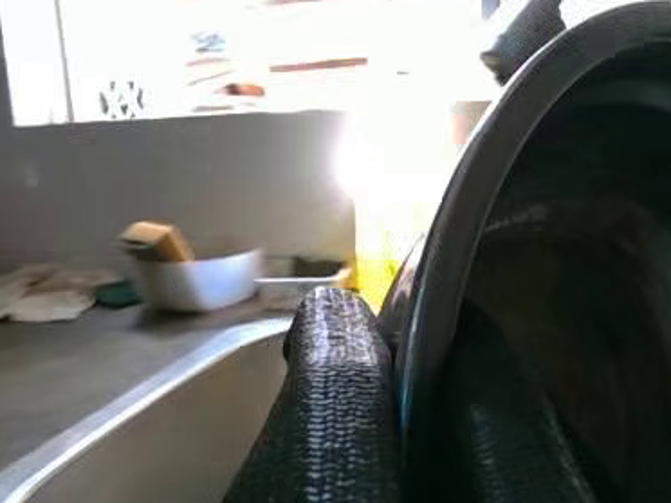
> Tell me the distance from the viewpoint to the steel bowl at <652, 370>. (in inches) Answer in JSON.
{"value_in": 6.6}
> Tell me the distance from the viewpoint to the point at <372, 343>. (in inches) Answer in JSON.
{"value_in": 3.1}
> Tell me the distance from the viewpoint to the point at <257, 56>. (in inches) Answer in JSON.
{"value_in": 39.1}
> Tell me the distance from the viewpoint to the point at <307, 253>. (in inches) Answer in JSON.
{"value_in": 31.1}
> Tell me the distance from the viewpoint to the point at <321, 35>. (in inches) Answer in JSON.
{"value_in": 37.8}
> Tell me the distance from the viewpoint to the point at <653, 130>. (in inches) Answer in JSON.
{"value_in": 5.7}
